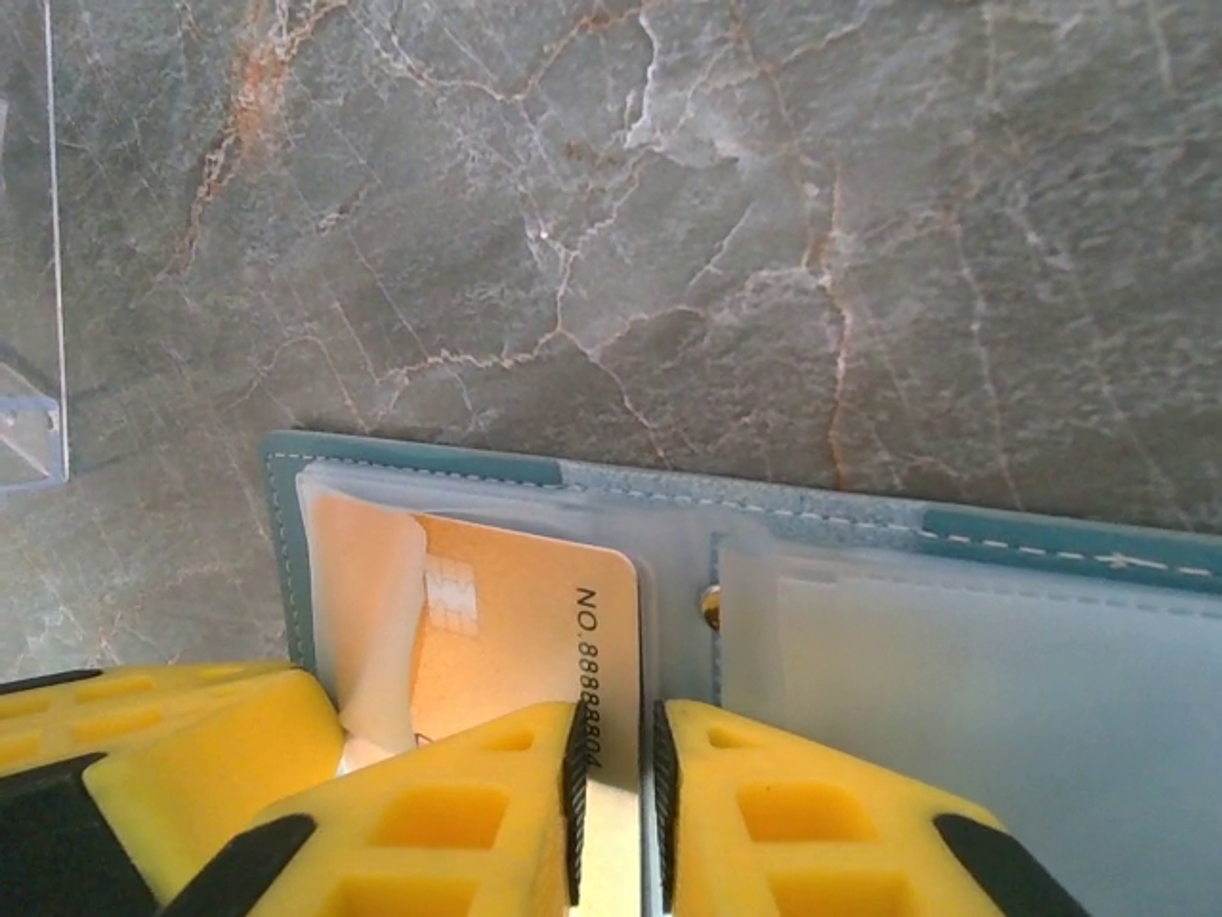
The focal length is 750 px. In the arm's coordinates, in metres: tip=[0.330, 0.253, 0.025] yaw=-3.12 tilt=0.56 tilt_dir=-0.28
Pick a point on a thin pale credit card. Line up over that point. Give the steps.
Thin pale credit card: at (531, 621)
Going straight down, the gripper lands at: (622, 732)
Gap right in the image ≈ -0.014 m
Gap up in the image ≈ 0.012 m
Image right, in the arm's axes = (cos(yaw), sin(yaw)) = (cos(-3.12), sin(-3.12)) = (-1.000, -0.022)
Image up, in the arm's axes = (-sin(yaw), cos(yaw)) = (0.022, -1.000)
Move = gap right · image right + gap up · image up = -0.014 · (-1.000, -0.022) + 0.012 · (0.022, -1.000) = (0.014, -0.012) m
Goal = tip + move = (0.330, 0.253) + (0.014, -0.012) = (0.344, 0.241) m
Distance to move = √(0.014² + (-0.012)²) = 0.018 m
Lined up already (within 0.02 m)? 0.018 < 0.02, so yes
